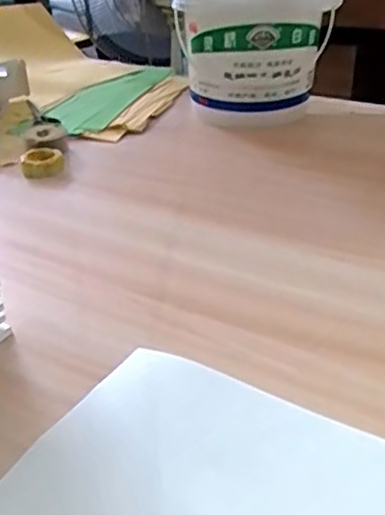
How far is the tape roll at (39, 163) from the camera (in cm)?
103.3
